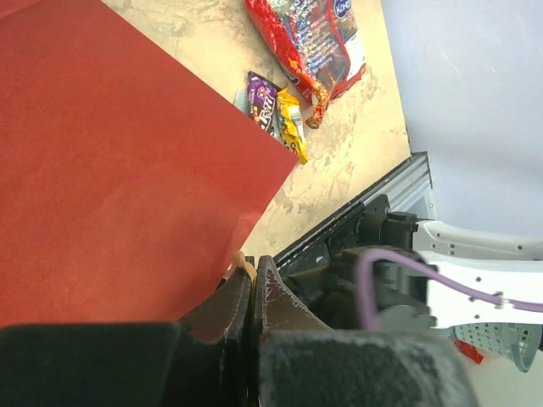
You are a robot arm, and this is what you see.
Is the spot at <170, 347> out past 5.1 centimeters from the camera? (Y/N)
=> N
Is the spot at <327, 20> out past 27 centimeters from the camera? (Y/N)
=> Y
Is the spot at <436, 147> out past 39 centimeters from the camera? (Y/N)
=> Y
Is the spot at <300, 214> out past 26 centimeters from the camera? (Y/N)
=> Y
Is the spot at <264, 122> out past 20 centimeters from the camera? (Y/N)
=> Y
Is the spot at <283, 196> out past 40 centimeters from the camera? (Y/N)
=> Y
